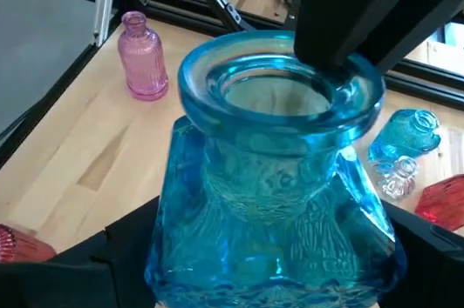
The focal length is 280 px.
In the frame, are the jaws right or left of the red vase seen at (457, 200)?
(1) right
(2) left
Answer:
(2) left
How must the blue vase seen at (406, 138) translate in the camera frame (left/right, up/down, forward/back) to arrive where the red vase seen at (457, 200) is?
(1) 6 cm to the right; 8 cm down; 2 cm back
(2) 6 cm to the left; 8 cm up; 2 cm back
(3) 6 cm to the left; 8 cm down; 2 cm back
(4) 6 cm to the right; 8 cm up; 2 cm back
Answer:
(1) 6 cm to the right; 8 cm down; 2 cm back
